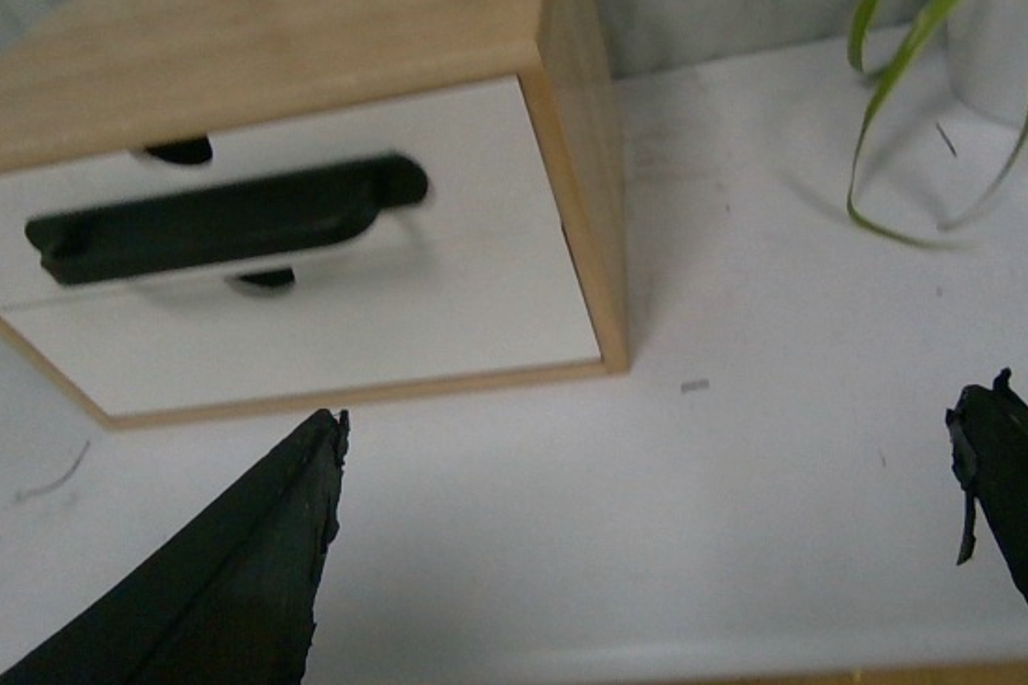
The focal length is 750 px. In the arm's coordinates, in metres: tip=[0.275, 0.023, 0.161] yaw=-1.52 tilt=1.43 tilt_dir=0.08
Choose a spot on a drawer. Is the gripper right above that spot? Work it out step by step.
Drawer: at (459, 133)
Spot straight below the gripper: below the image
Error right in the image ≈ -0.065 m
Error up in the image ≈ 0.210 m
Image right, in the arm's axes = (cos(yaw), sin(yaw)) = (cos(-1.52), sin(-1.52)) = (0.051, -0.999)
Image up, in the arm's axes = (-sin(yaw), cos(yaw)) = (0.999, 0.051)
Move = error right · image right + error up · image up = -0.065 · (0.051, -0.999) + 0.210 · (0.999, 0.051) = (0.206, 0.076) m
New position = tip + move = (0.275, 0.023) + (0.206, 0.076) = (0.481, 0.099) m
Length of the move = √(0.206² + 0.076²) = 0.220 m
Lined up (within 0.02 m)? 0.220 ≥ 0.02, so no
